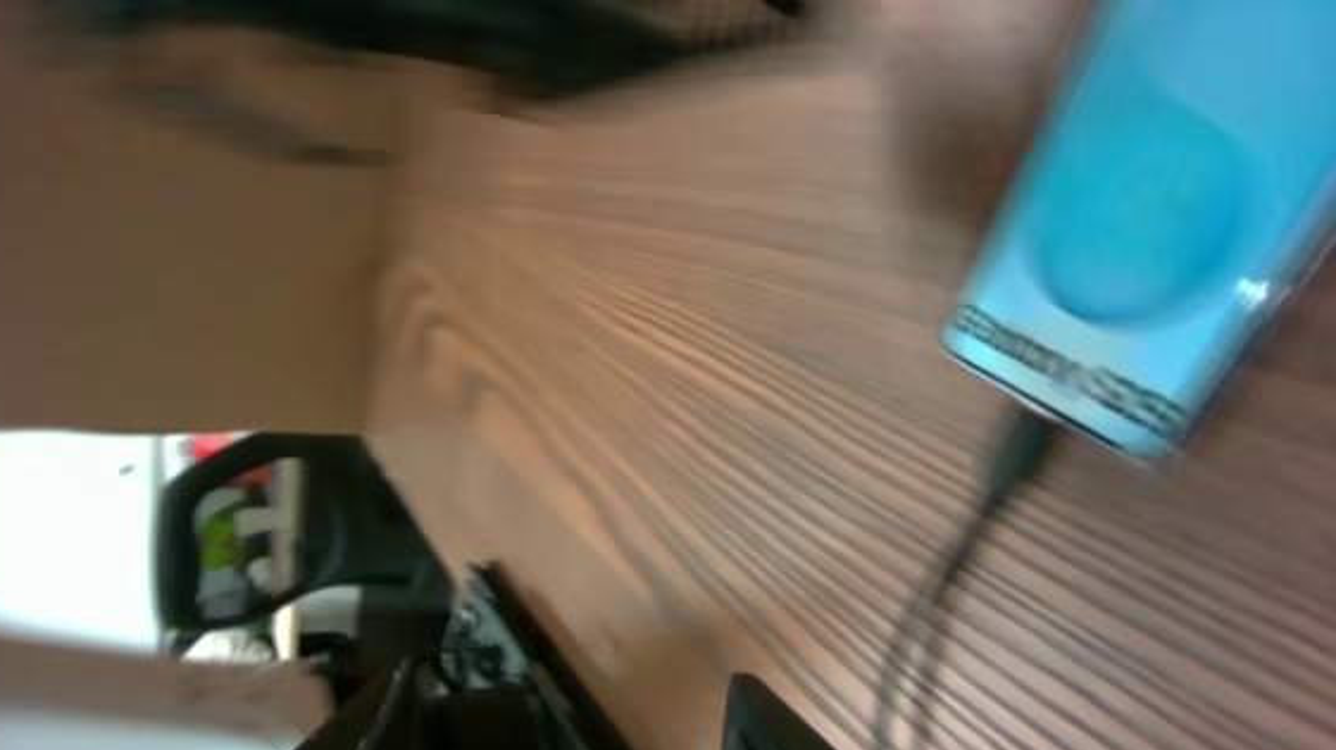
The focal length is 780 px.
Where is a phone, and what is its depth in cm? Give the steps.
Position in the image: (1160, 229)
Edge pixels: (1038, 135), (1311, 266)
Size in the image = √((1311 - 1038)² + (266 - 135)²) = 303 px
Actual size ≈ 7.0 cm
Distance = focal length × actual size / size in the image = 780 × 7.0 / 303 = 18.0 cm
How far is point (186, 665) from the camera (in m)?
0.346
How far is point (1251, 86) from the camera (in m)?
0.169
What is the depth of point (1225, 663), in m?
0.182
